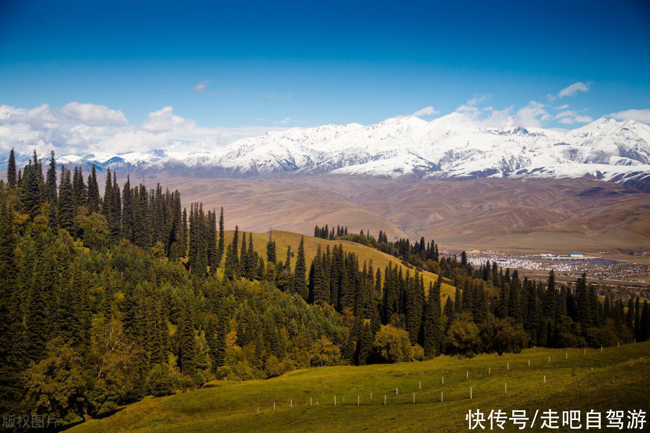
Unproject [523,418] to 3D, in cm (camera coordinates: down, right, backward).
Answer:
(2180, 2139, -4888)

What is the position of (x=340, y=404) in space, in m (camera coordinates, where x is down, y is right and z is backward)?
(32.90, 2.80, -79.50)

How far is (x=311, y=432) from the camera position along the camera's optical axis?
6231 cm

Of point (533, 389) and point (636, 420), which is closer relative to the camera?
point (636, 420)

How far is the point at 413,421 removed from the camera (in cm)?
5731

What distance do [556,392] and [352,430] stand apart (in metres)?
26.1

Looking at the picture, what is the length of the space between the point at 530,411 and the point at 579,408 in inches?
195

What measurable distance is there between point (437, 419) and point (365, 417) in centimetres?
1476

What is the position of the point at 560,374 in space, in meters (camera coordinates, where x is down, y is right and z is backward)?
(27.44, 40.99, -78.81)

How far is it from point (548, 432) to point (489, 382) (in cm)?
3645

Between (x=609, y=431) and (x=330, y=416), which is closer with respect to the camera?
(x=609, y=431)

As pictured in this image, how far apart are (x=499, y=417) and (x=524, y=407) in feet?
12.9

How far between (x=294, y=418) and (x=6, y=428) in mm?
49754

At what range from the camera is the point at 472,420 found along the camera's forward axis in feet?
169

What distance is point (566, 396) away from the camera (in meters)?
53.2

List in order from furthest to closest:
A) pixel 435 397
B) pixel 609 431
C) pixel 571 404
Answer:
pixel 435 397 > pixel 571 404 > pixel 609 431

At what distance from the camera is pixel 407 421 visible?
191 feet

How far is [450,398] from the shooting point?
70375mm

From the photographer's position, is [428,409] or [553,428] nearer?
[553,428]

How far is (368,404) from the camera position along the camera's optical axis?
77312mm

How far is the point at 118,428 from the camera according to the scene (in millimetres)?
78438

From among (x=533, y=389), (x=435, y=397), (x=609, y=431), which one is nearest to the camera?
(x=609, y=431)

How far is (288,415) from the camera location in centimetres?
7375
